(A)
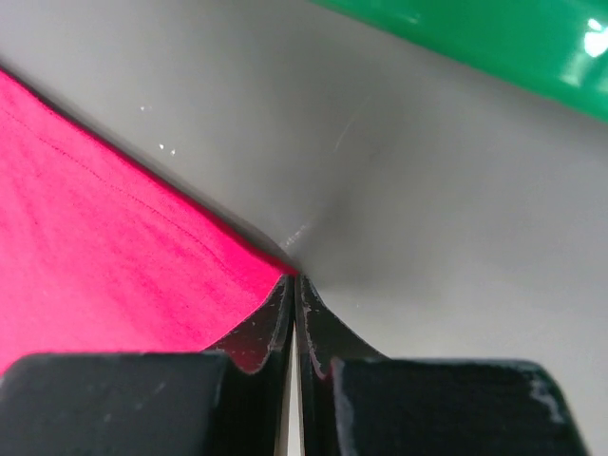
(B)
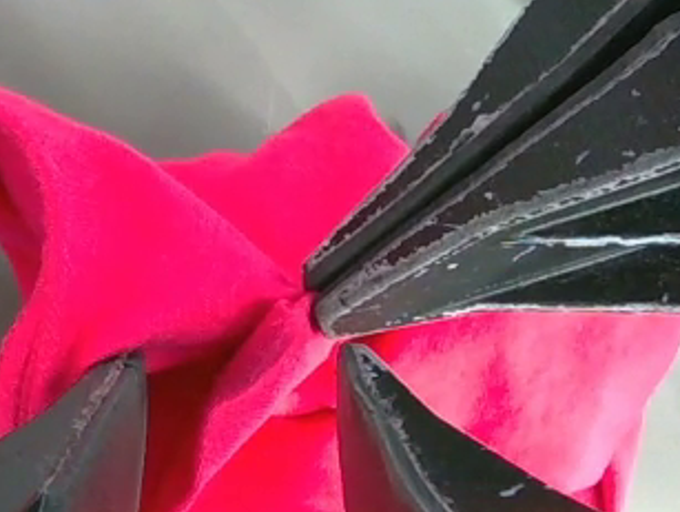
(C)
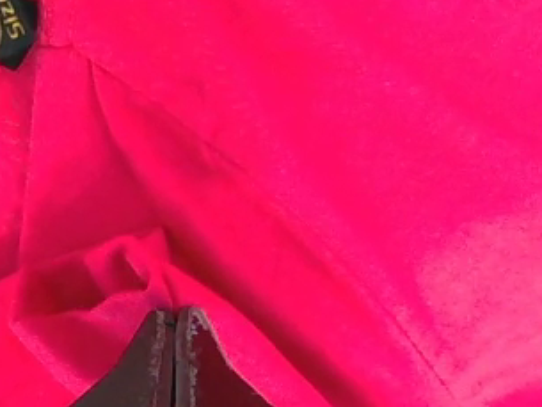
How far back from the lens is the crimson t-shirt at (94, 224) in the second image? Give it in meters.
~0.138 m.
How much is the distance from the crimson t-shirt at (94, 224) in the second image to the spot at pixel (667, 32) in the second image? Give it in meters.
~0.088 m.
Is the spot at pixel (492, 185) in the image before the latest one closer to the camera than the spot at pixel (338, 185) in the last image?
Yes.
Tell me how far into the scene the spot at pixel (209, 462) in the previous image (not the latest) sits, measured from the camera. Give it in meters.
~0.154 m.
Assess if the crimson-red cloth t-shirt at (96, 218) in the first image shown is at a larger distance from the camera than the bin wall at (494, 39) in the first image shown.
Yes.
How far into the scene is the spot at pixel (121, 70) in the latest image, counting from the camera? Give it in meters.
~0.149 m.
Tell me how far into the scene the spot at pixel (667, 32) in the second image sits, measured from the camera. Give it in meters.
~0.111 m.
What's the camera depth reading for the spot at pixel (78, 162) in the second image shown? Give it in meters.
~0.141 m.
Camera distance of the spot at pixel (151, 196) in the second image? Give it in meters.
~0.147 m.
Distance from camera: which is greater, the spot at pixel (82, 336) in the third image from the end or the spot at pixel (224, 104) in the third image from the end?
The spot at pixel (82, 336) in the third image from the end.
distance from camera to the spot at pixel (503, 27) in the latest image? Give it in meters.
~0.169 m.
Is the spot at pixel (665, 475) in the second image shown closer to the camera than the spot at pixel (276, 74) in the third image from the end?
No.
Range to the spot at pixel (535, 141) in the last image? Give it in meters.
~0.177 m.
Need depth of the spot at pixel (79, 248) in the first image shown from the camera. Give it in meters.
~0.183 m.
